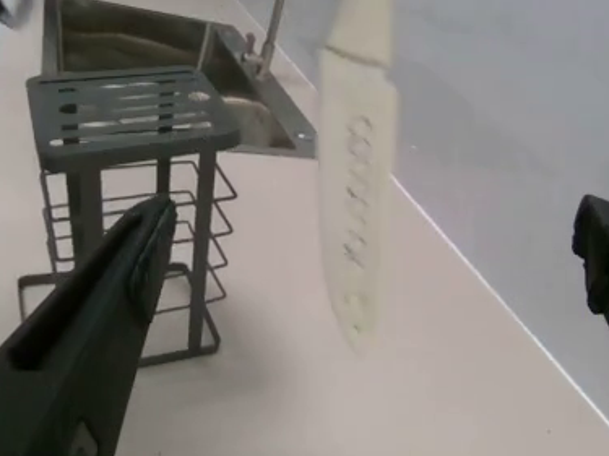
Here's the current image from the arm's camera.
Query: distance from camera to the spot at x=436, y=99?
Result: 82.5 centimetres
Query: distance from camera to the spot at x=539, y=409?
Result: 45.3 centimetres
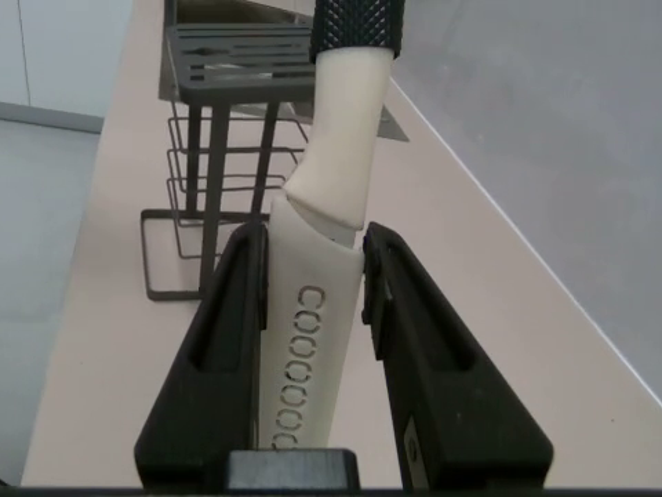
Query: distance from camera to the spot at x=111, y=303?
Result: 35.9 centimetres
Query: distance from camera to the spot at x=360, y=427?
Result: 33.8 centimetres
